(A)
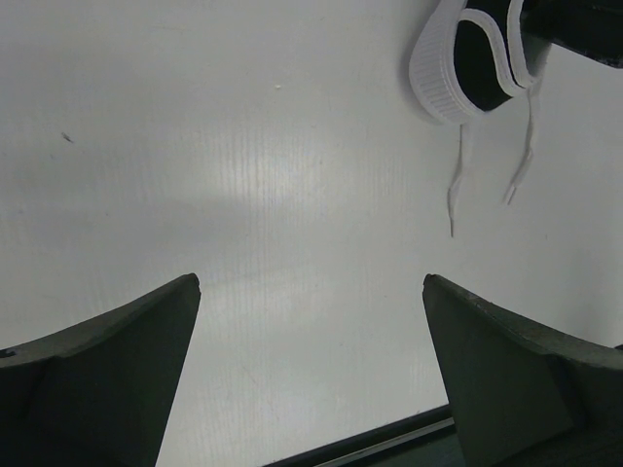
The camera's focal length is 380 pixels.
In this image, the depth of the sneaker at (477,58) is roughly 250 mm.
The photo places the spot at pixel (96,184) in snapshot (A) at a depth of 236 mm.
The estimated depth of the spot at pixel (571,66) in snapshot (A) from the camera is 361 mm.
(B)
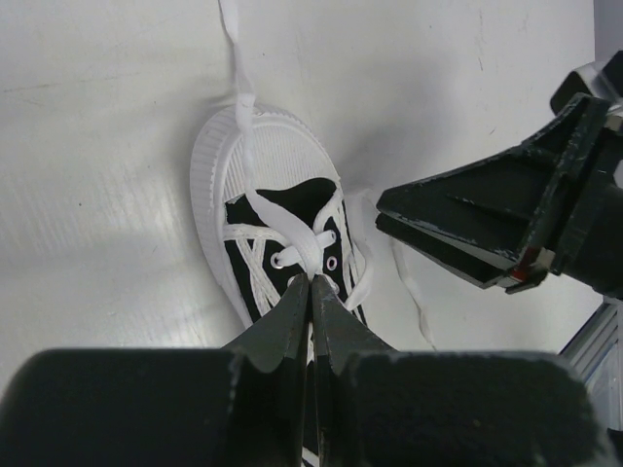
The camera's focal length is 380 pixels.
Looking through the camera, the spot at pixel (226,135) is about 193 mm away.
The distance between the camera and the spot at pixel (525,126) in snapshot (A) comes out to 354 mm.
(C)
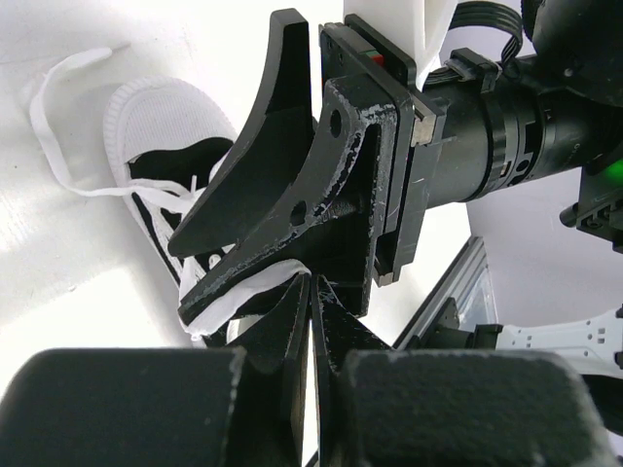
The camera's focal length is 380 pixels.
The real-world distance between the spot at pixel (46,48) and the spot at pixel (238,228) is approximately 181 mm.
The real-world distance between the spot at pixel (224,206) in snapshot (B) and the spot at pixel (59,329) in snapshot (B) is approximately 104 mm.
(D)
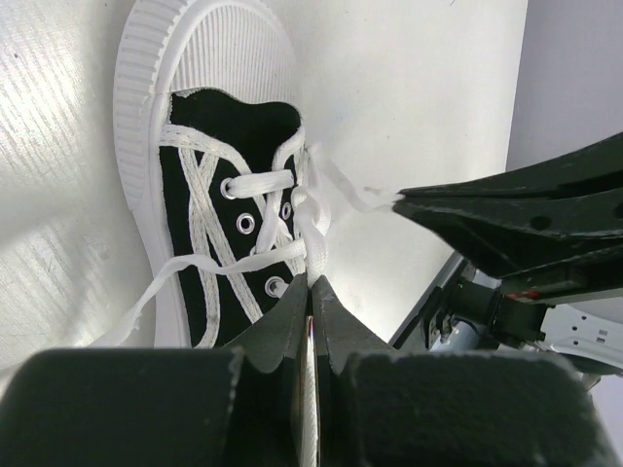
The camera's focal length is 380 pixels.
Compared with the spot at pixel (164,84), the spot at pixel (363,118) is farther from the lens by 173 mm.
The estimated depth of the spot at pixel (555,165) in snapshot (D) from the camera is 191 mm.
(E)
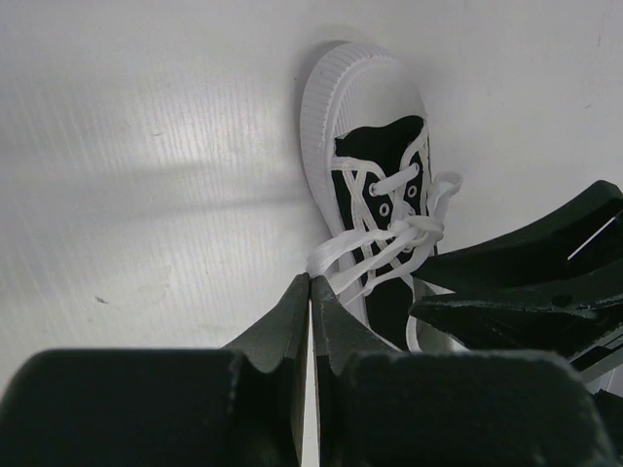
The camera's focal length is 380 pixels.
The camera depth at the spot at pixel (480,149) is 357 mm.
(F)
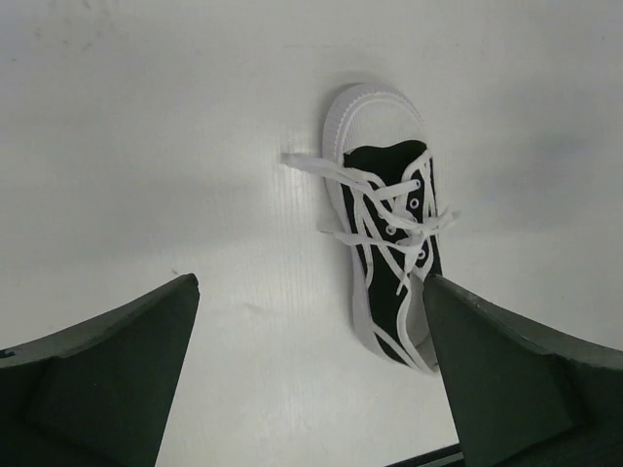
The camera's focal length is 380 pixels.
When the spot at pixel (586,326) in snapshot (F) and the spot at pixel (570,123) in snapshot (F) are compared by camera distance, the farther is the spot at pixel (586,326) in snapshot (F).
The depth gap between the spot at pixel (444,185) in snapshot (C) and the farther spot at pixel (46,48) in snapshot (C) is 89 mm.
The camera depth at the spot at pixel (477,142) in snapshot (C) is 144 mm.
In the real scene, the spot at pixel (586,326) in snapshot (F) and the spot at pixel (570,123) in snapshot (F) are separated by 257 mm, point to point.
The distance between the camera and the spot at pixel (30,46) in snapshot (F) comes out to 257 mm.
